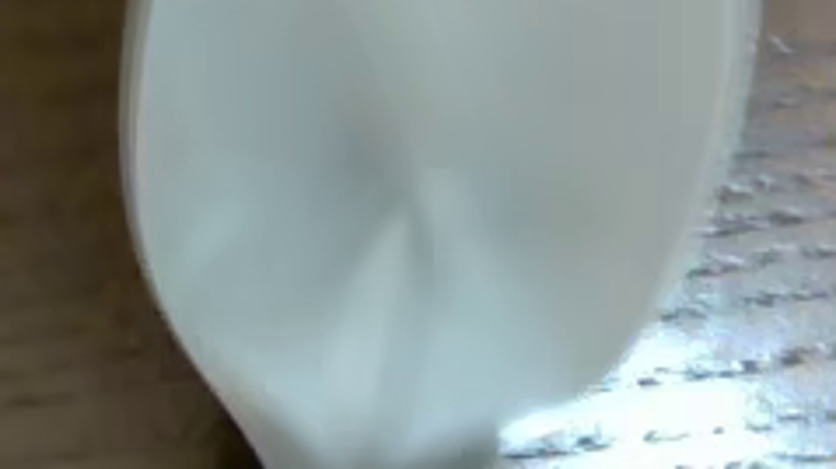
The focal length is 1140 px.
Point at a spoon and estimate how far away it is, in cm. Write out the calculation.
Pixel: (442, 8)
Opposite edges: (122, 99), (709, 197)
Size in the image = √((709 − 122)² + (197 − 99)²) = 595 px
True size ≈ 4.3 cm
Depth = focal length × true size / size in the image = 1140 × 4.3 / 595 = 8.2 cm
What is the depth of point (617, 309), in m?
0.086
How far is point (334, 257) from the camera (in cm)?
8.2
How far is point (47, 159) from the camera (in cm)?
8.5
